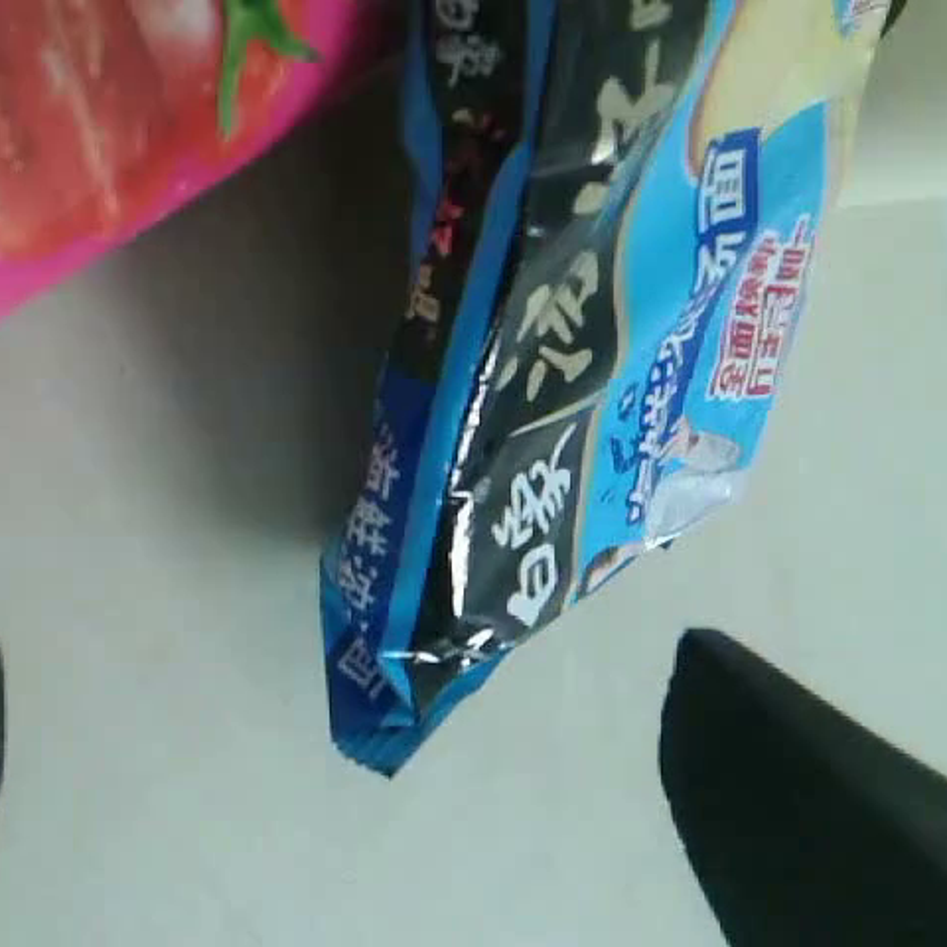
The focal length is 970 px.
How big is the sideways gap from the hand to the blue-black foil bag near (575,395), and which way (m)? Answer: Should be 0.039 meters to the right.
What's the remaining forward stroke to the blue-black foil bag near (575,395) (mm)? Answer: The blue-black foil bag near (575,395): 58 millimeters.
